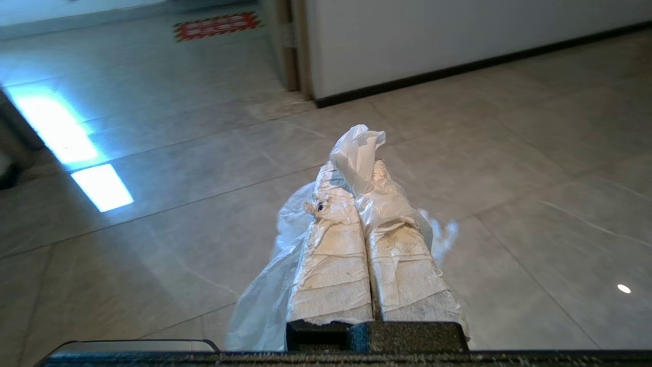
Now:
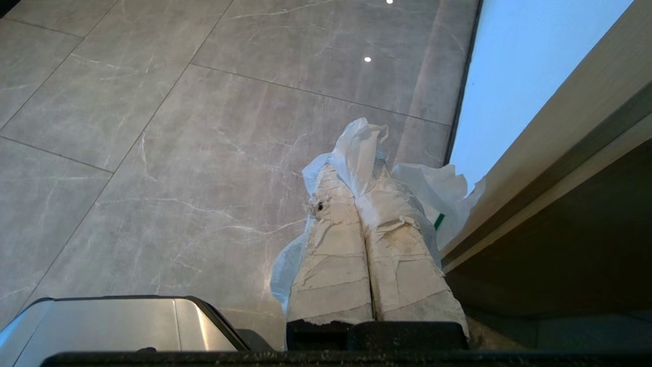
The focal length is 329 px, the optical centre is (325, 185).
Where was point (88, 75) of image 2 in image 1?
[164, 166]
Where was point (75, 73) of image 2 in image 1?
[153, 164]
